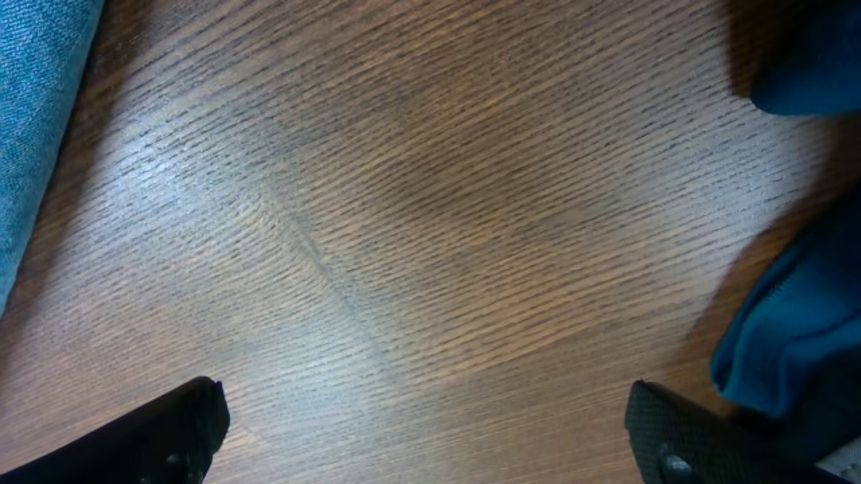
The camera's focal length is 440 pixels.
[INFO] side offset the teal-blue cloth at <797, 323> (inches; use signs: + is right): 4.6
[INFO] tool tip to the teal-blue cloth at <797, 323> along axis (inches): 1.7
